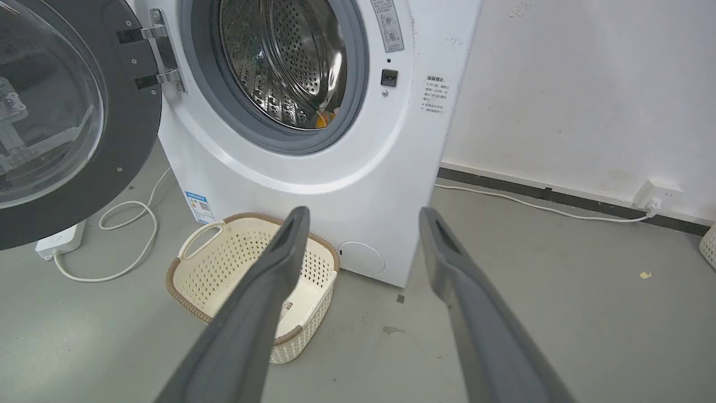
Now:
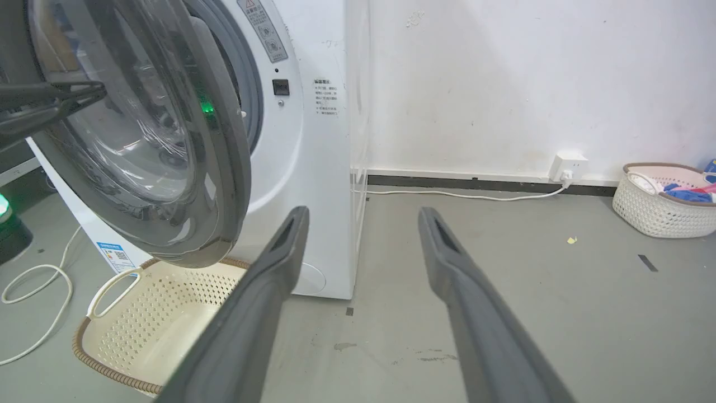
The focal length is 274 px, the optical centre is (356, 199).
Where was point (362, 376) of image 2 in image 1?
[406, 362]
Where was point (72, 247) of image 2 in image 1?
[158, 189]
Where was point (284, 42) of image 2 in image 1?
[404, 33]
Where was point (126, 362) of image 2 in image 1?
[201, 301]
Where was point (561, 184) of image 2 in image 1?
[646, 213]
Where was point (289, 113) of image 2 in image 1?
[391, 105]
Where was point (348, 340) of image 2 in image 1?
[396, 325]
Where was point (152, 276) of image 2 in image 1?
[231, 230]
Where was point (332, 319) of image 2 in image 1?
[384, 303]
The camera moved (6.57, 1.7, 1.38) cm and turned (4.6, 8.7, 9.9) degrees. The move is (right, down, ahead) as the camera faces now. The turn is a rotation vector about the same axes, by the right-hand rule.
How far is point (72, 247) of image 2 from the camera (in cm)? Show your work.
In image 1: (158, 189)
Lens distortion: too large to triangulate
Estimated depth ≈ 80.1 cm
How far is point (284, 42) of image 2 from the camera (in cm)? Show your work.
In image 1: (404, 33)
Lens distortion: small
Without the rotation = (404, 33) rotated by (-4.6, -8.7, -9.9) degrees = (335, 61)
Parallax in x = 335 - 284 = 51 px
Pixels from centre = 335 - 356 = -21 px
Depth = (focal length · move right - pixels from centre · move ahead) / parallax = (274 · 6.57 - (-21) · 1.38) / 51 = (1800.18 - (-28.98)) / 51 = 1829.16 / 51 = 35.9 cm
